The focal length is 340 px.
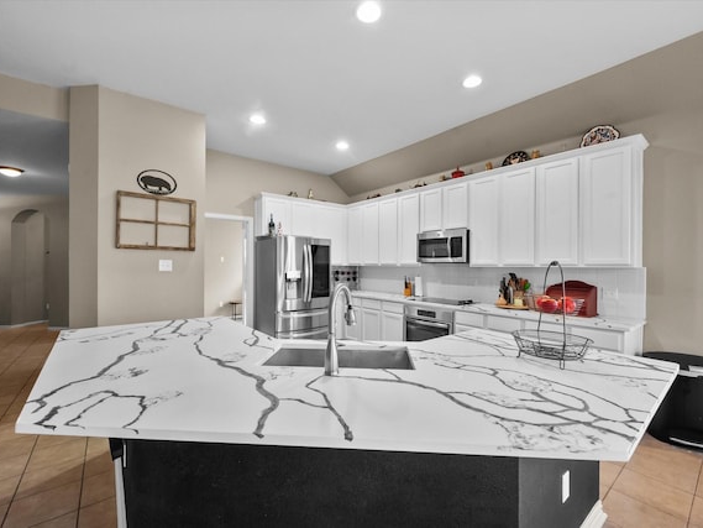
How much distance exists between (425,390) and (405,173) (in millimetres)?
4340

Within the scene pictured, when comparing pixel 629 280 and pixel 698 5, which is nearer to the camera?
pixel 698 5

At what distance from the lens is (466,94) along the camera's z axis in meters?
3.12

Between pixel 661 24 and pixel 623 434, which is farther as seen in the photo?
pixel 661 24

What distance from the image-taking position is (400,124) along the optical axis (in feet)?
12.6

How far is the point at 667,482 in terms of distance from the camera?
2039 millimetres

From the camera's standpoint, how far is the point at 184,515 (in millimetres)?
1110

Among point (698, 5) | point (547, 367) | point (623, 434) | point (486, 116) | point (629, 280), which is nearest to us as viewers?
point (623, 434)

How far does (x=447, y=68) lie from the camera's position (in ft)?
8.91

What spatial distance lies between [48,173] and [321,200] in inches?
165

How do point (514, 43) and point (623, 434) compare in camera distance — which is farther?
point (514, 43)

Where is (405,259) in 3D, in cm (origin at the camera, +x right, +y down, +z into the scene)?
(76, -7, 473)

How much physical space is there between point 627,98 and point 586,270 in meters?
1.49

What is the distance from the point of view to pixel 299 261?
444 cm

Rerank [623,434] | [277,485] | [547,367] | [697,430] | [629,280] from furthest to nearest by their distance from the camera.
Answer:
[629,280] > [697,430] > [547,367] > [277,485] > [623,434]

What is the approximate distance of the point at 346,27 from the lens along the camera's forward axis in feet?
7.47

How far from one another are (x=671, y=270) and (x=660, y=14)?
1857 mm

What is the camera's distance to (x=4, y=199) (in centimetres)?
700

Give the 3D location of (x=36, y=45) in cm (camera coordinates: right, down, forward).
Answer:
(-229, -159, 253)

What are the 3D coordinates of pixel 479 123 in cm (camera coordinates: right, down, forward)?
(138, -151, 364)

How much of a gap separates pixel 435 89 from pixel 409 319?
8.13 ft

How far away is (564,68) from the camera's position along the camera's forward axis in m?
2.68

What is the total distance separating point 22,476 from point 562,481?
3.02 metres
